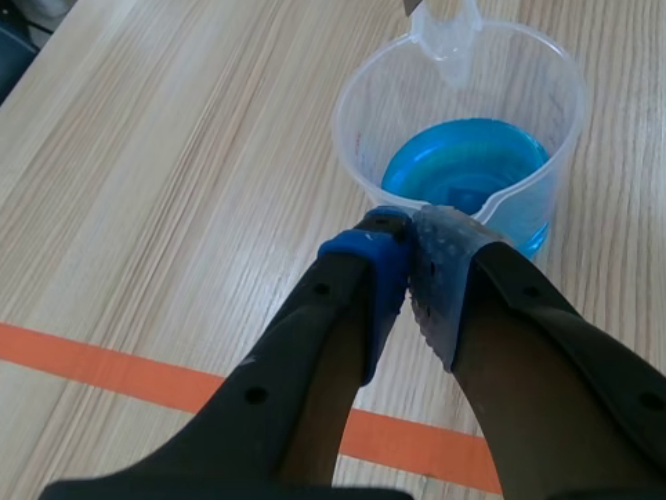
**Question:** distance the surface at <616, 200> and the surface at <357, 246>
Use cm. Answer in JSON.
**Answer:** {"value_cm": 20.0}

**Question:** Can you tell how far the surface at <357, 246> is from the camera? Use cm. Answer in JSON.
**Answer:** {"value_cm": 10.3}

**Question:** Find the depth of the surface at <324, 79>. Use cm. Answer in JSON.
**Answer:** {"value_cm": 35.5}

**Question:** Does the surface at <616, 200> appear deeper in the image than the surface at <8, 264>? Answer in JSON.
**Answer:** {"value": false}

**Question:** How far back from the lens is the surface at <607, 129>? Use cm. Answer in JSON.
**Answer:** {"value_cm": 27.3}

